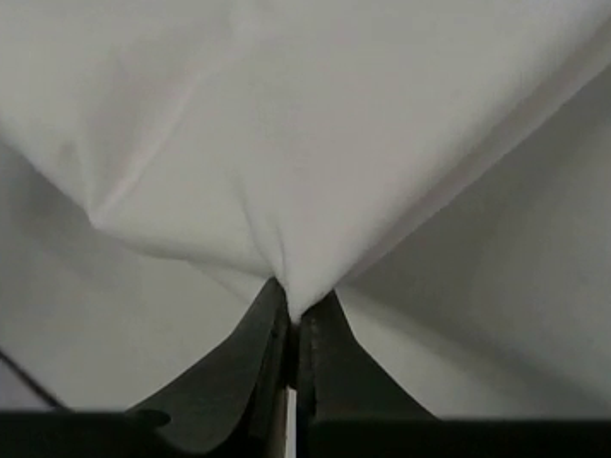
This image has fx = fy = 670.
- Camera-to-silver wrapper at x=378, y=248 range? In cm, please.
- silver wrapper not visible
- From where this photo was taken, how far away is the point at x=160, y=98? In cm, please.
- 21.1 cm
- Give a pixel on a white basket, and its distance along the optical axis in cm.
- white basket not found
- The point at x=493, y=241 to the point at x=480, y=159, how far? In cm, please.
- 6.1 cm
